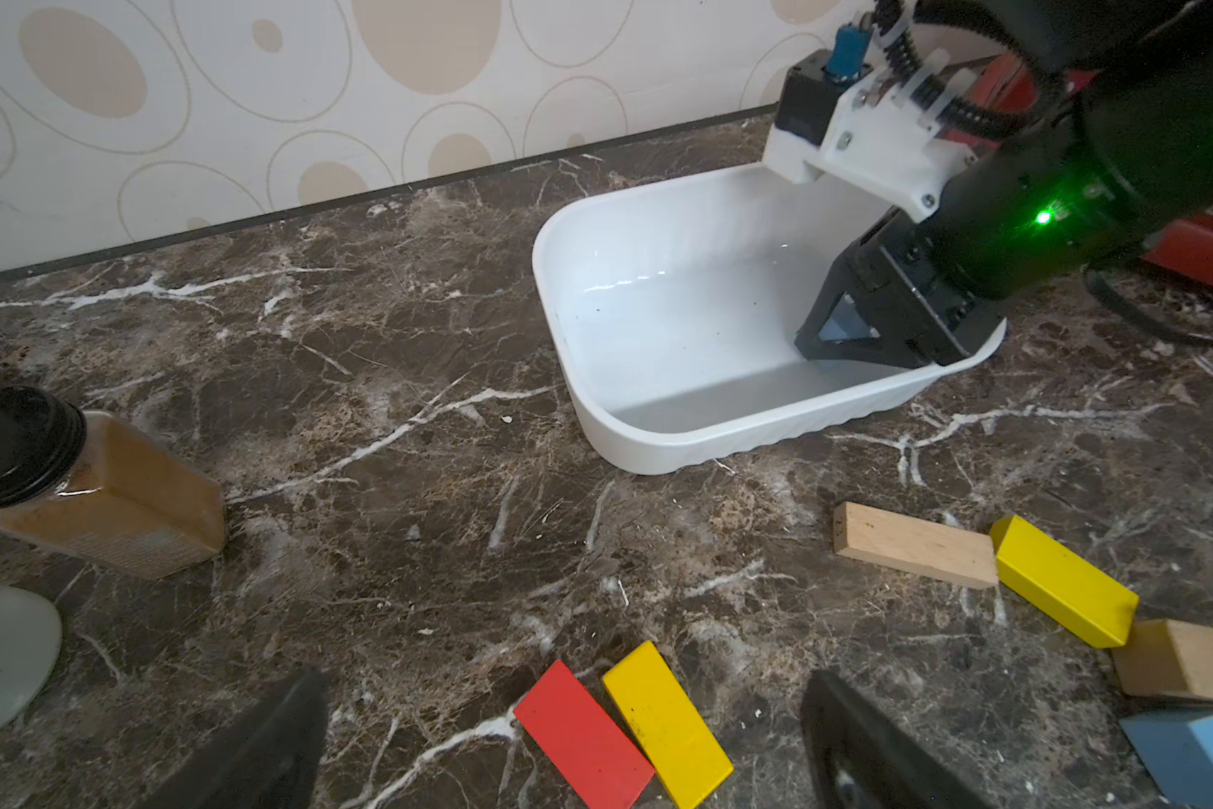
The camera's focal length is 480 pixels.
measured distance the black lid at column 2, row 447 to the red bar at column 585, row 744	24.8 cm
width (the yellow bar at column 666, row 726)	2.9 cm
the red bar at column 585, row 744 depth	20.8 cm
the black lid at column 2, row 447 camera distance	17.2 cm
